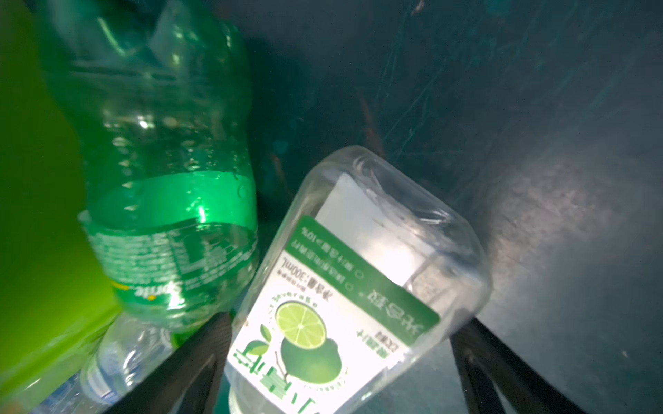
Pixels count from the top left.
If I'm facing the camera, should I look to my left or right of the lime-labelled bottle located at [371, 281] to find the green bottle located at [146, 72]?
right
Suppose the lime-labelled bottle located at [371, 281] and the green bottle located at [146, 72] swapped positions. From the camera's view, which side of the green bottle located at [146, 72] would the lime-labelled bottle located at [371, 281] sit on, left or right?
left
